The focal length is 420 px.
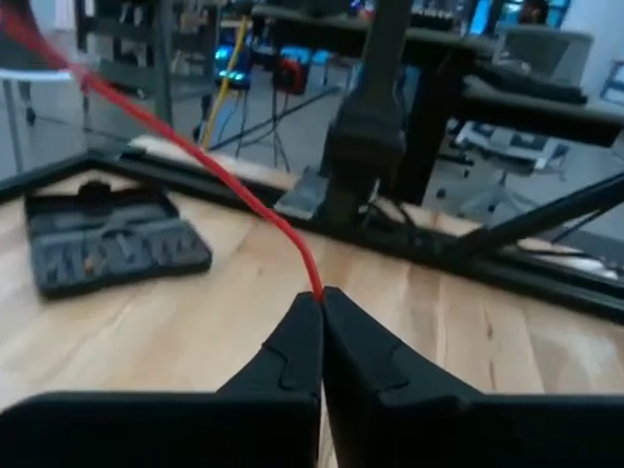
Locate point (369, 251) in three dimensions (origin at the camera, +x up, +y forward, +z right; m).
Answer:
(-0.021, 0.517, 0.069)

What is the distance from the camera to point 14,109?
5.457ft

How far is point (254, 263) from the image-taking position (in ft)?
1.474

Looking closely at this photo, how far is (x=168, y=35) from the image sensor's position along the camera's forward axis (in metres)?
2.462

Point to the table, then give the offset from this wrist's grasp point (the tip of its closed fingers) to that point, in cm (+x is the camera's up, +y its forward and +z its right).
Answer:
(193, 332), offset (-6.1, 23.2, -10.1)

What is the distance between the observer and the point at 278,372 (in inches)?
2.47

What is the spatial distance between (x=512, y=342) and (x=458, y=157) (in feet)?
10.383

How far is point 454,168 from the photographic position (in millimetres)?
3367

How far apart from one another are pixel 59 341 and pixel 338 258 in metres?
0.294

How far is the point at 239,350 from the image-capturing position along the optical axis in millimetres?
334

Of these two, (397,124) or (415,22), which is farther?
(415,22)

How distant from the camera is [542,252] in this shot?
579 mm

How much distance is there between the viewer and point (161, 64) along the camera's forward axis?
2.530 meters

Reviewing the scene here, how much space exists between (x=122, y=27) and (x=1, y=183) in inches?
122.79

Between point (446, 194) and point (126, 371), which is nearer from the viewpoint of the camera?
point (126, 371)

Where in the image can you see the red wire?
(315, 282)

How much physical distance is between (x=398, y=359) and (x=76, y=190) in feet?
1.800

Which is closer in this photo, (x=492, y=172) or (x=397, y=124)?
(x=397, y=124)

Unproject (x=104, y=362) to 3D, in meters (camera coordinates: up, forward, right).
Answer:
(-0.094, 0.297, -0.153)
